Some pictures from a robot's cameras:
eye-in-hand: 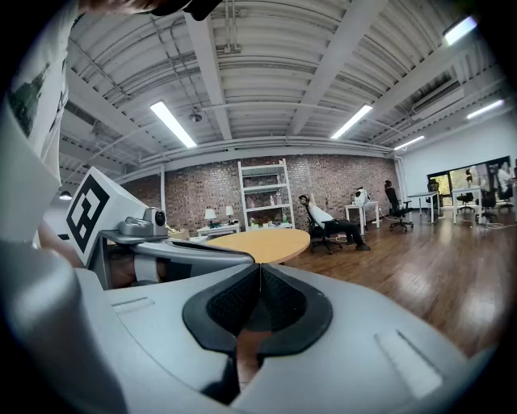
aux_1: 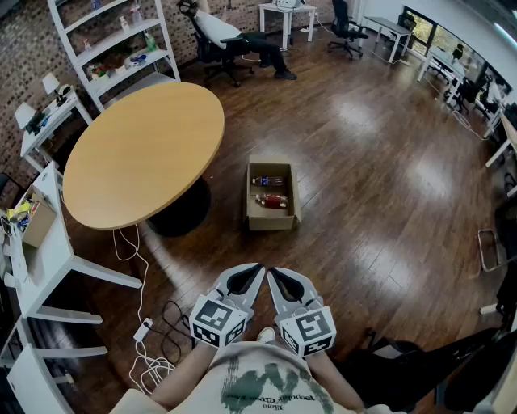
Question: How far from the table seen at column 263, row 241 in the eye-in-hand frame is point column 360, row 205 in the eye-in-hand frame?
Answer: 3.0 metres

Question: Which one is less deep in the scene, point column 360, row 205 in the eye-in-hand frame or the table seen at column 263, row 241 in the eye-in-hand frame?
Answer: the table seen at column 263, row 241 in the eye-in-hand frame

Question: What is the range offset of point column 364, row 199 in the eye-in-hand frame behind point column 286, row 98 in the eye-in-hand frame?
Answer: 0.7 metres

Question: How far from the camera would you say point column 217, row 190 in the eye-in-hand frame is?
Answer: 2.9 metres

